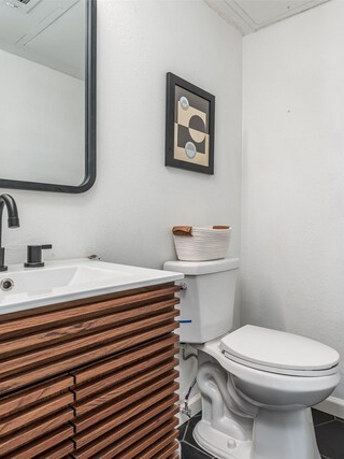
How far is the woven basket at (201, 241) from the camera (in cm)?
143.5
